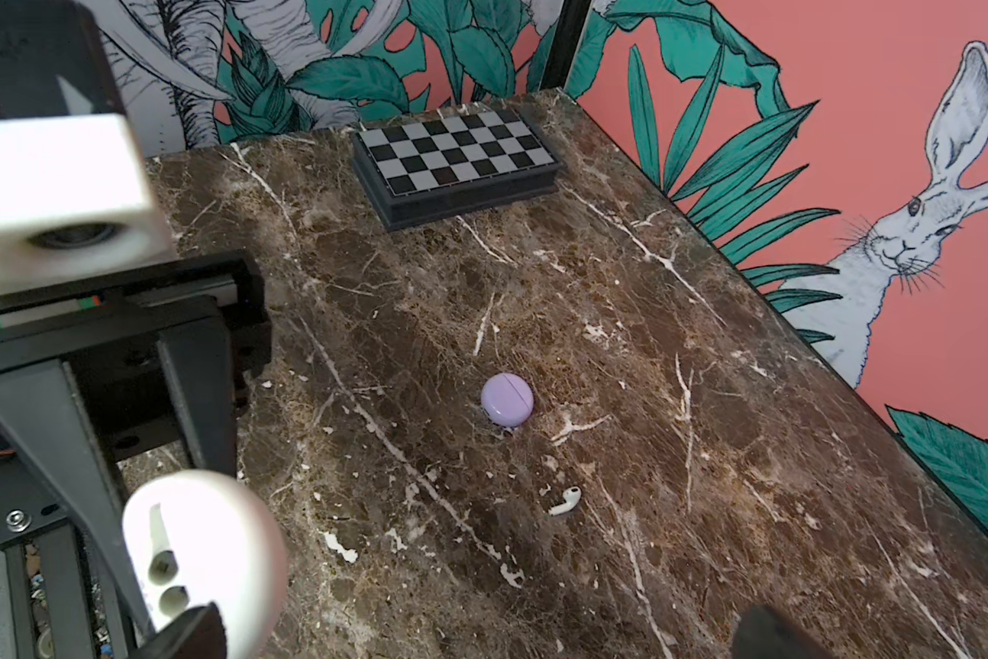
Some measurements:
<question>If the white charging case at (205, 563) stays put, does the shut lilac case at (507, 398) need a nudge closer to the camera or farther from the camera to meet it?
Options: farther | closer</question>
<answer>closer</answer>
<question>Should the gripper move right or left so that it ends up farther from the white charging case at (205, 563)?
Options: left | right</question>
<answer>right</answer>
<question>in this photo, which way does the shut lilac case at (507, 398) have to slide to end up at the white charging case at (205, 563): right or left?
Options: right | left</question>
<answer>left</answer>
